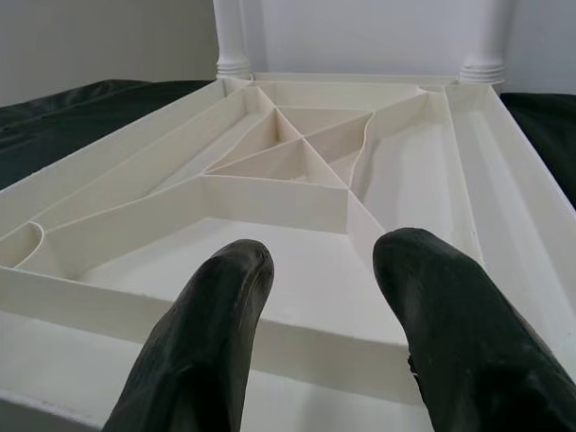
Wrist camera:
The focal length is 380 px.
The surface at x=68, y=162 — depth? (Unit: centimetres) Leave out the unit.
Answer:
23.2
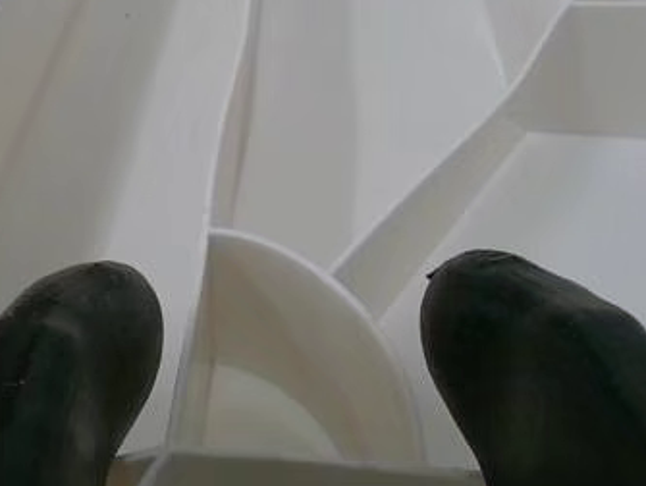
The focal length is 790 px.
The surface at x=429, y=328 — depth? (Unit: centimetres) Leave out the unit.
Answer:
10.1
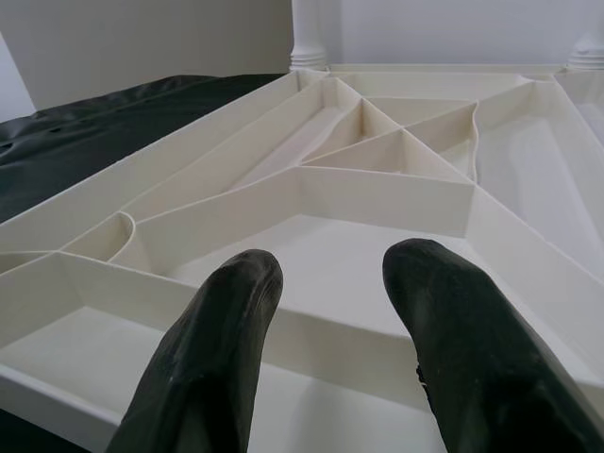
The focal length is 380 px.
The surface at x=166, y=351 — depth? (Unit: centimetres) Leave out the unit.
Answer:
6.5
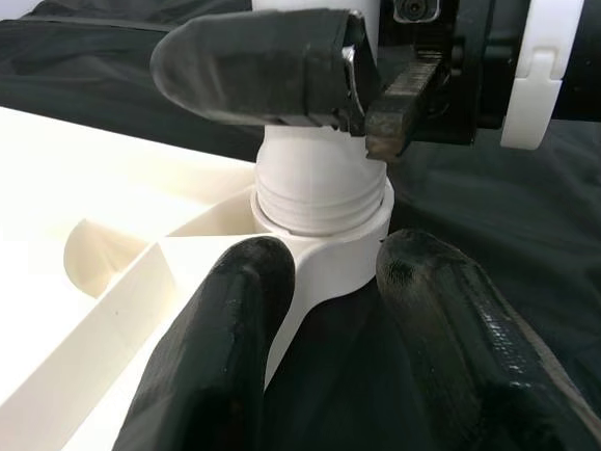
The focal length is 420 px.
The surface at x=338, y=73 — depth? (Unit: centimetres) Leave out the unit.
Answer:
8.6
